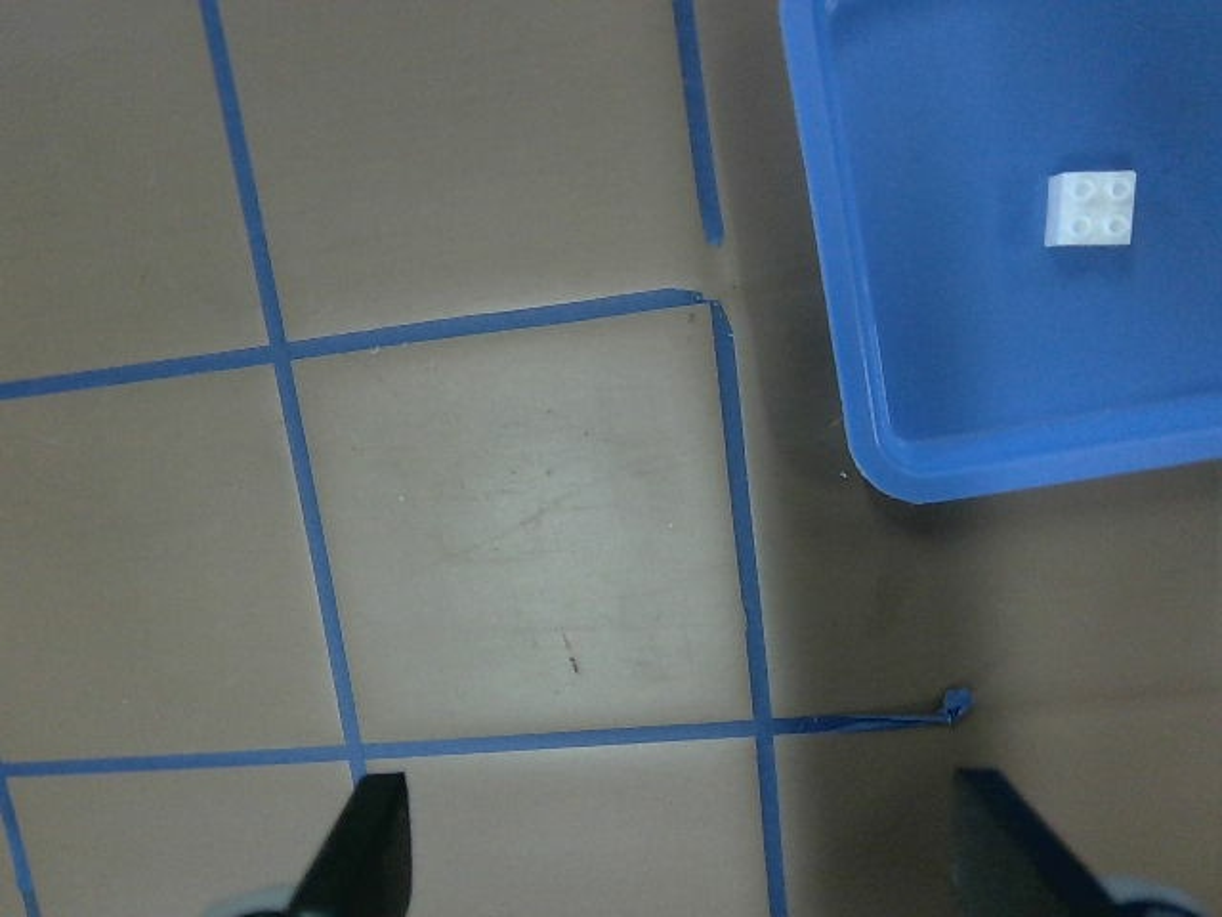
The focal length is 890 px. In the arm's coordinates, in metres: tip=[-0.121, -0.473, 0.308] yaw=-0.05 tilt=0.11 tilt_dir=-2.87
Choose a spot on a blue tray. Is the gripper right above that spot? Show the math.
Blue tray: at (1007, 363)
Going straight down, the gripper lands at: (707, 480)
Gap right in the picture ≈ 0.150 m
Gap up in the picture ≈ 0.060 m
Picture right, in the arm's axes = (cos(yaw), sin(yaw)) = (cos(-0.05), sin(-0.05)) = (0.999, -0.050)
Picture up, in the arm's axes = (-sin(yaw), cos(yaw)) = (0.050, 0.999)
Move = gap right × picture right + gap up × picture up = 0.150 × (0.999, -0.050) + 0.060 × (0.050, 0.999) = (0.153, 0.052) m
Target = tip + move = (-0.121, -0.473) + (0.153, 0.052) = (0.032, -0.421) m
Distance to move = √(0.153² + 0.052²) = 0.162 m
Lined up (within 0.02 m)? 0.162 ≥ 0.02, so no
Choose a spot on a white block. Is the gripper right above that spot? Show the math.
White block: at (1089, 201)
Going straight down, the gripper lands at: (707, 480)
Gap right in the picture ≈ 0.177 m
Gap up in the picture ≈ 0.134 m
Picture right, in the arm's axes = (cos(yaw), sin(yaw)) = (cos(-0.05), sin(-0.05)) = (0.999, -0.050)
Picture up, in the arm's axes = (-sin(yaw), cos(yaw)) = (0.050, 0.999)
Move = gap right × picture right + gap up × picture up = 0.177 × (0.999, -0.050) + 0.134 × (0.050, 0.999) = (0.184, 0.125) m
Target = tip + move = (-0.121, -0.473) + (0.184, 0.125) = (0.063, -0.348) m
Distance to move = √(0.184² + 0.125²) = 0.222 m
Lined up (within 0.02 m)? 0.222 ≥ 0.02, so no
